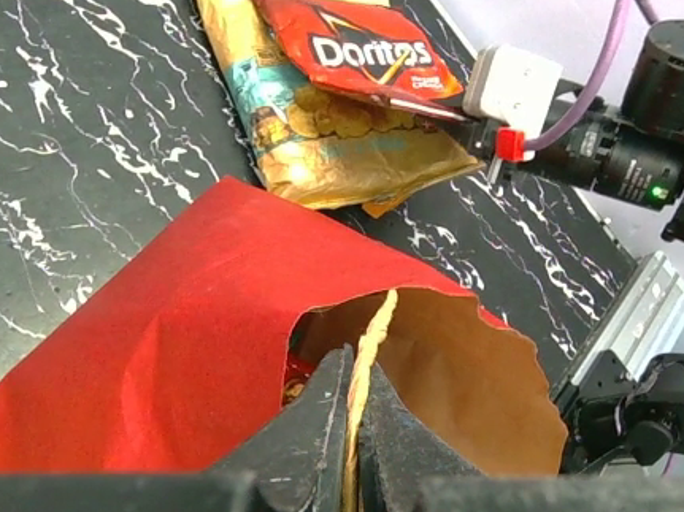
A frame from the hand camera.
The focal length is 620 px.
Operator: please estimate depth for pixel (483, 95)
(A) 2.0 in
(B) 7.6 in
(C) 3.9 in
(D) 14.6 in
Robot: (D)
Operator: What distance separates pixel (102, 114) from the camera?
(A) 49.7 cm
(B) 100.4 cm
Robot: (A)
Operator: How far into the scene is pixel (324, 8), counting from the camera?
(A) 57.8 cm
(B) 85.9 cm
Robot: (A)
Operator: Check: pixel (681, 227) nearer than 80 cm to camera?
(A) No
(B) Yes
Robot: (B)
